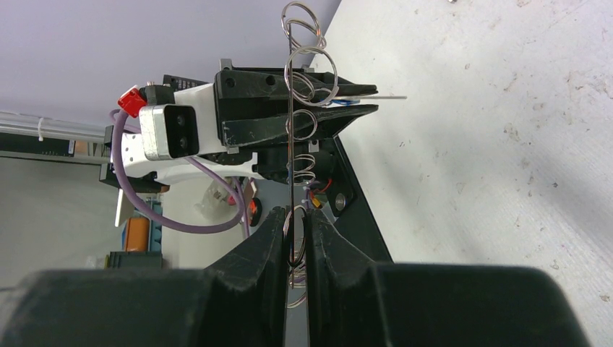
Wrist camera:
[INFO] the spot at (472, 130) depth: 36 cm
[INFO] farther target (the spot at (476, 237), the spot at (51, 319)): The spot at (476, 237)
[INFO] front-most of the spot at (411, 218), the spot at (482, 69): The spot at (482, 69)
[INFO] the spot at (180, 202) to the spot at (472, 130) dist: 259 cm
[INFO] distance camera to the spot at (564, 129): 28 cm
